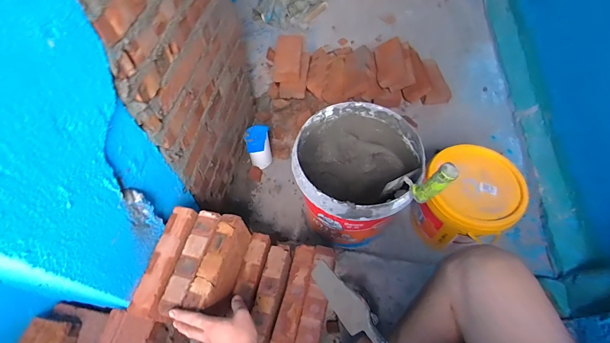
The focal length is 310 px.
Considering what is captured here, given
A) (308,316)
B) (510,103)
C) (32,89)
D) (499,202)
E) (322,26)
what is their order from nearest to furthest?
1. (32,89)
2. (308,316)
3. (499,202)
4. (510,103)
5. (322,26)

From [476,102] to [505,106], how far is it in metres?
0.106

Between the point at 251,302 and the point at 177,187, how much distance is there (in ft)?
1.018

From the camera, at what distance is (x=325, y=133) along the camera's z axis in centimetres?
92.4

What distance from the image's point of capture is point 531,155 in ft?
3.603

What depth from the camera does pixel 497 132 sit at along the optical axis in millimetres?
1167

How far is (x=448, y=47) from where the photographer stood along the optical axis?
1523 mm

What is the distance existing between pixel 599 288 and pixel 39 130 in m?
1.193

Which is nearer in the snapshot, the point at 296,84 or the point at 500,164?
the point at 500,164

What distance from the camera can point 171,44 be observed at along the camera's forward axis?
60.8 cm

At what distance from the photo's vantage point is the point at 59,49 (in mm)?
379

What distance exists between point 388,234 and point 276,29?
1.144 meters

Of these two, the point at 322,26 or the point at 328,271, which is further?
the point at 322,26

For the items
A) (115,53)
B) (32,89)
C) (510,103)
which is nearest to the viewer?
(32,89)

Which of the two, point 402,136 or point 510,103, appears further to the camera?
point 510,103

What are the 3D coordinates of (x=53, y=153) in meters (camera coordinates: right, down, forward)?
(-0.319, -0.022, 0.388)

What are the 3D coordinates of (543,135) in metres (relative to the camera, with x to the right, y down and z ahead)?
(0.839, -0.126, 1.105)

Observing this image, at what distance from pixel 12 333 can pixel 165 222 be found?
0.452 m

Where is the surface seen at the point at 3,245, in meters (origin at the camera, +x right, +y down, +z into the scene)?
(-0.335, 0.082, 0.339)

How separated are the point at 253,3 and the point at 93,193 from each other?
146.9cm

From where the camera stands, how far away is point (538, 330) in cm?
41.5

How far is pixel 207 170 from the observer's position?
845mm

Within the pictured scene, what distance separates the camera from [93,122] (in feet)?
1.465
